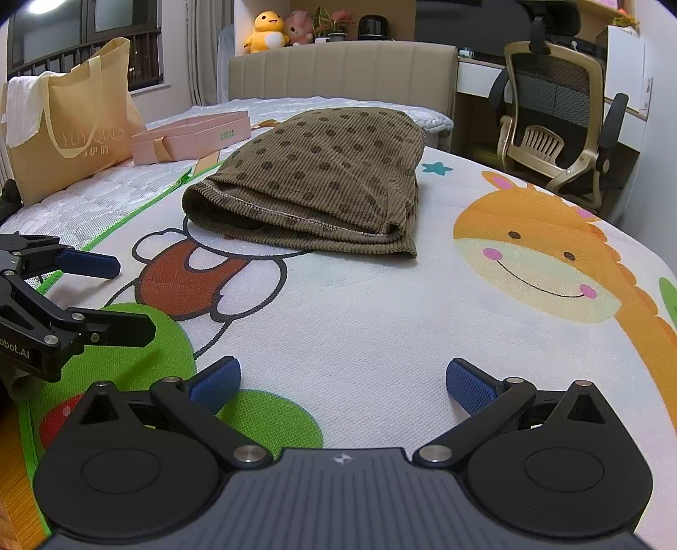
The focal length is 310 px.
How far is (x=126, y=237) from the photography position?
0.883 feet

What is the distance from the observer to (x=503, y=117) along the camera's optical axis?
108.7cm

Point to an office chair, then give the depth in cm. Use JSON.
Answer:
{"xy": [554, 114], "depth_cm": 98.6}

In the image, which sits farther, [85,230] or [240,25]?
[240,25]

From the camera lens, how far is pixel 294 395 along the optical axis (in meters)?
0.149

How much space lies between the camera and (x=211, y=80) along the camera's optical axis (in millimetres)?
2161

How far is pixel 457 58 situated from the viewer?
1.070 meters

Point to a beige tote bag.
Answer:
(68, 114)

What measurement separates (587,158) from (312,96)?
1367mm

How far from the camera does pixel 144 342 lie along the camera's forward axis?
14.7 centimetres

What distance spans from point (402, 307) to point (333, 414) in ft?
0.284

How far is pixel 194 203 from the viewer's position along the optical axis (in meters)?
0.268

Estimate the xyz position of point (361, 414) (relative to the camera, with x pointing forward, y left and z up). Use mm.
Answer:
(141, -8, -59)

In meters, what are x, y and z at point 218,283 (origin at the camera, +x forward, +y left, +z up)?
(0.214, 0.089, 0.003)

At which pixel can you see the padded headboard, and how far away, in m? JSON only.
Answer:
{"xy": [343, 68], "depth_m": 1.325}

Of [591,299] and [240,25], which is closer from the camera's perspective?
[591,299]

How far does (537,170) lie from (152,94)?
2.730 metres

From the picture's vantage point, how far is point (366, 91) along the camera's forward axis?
1331 millimetres

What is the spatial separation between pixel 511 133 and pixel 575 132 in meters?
0.285
